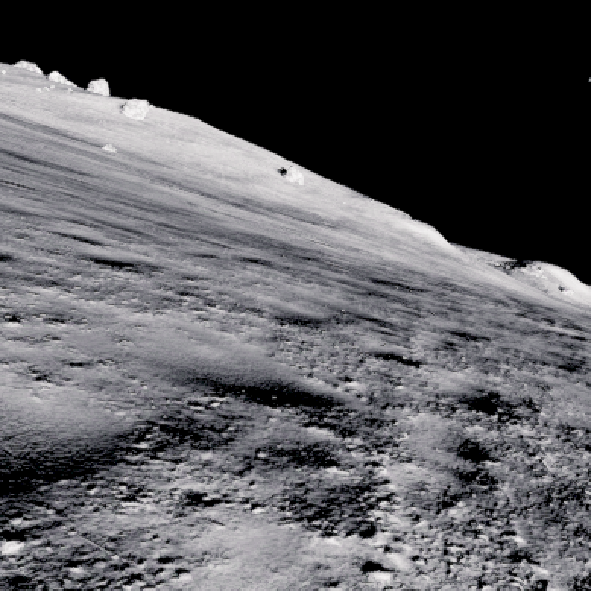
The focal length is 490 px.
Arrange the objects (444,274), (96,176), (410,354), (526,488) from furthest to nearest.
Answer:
(444,274) > (96,176) > (410,354) > (526,488)

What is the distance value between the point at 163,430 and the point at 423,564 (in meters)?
1.27

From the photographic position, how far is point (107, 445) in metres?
2.12

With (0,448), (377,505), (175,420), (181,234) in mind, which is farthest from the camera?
(181,234)

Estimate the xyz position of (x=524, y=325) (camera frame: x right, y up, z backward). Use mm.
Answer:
(7115, -913, -14552)

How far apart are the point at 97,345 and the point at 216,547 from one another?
5.79 ft

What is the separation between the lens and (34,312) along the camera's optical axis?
3331 mm

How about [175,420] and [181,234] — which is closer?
[175,420]

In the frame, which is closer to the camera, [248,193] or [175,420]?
[175,420]

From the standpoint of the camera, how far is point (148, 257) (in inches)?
253

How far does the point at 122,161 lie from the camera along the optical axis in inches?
1403

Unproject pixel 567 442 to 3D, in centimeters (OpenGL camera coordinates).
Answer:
(240, -129, -418)

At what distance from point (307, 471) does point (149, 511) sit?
82 centimetres

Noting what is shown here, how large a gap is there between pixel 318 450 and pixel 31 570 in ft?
4.81

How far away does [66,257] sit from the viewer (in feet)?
16.7

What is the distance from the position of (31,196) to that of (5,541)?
8.12 m

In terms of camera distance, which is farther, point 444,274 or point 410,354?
point 444,274

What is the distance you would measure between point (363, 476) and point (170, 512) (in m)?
1.05

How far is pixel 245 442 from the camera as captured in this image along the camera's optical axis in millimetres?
2490

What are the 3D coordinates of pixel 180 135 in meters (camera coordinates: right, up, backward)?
(-16.31, 23.10, -70.03)

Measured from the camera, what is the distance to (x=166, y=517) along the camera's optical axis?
1.81m

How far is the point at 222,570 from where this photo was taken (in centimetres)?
164

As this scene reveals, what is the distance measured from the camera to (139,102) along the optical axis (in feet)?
231
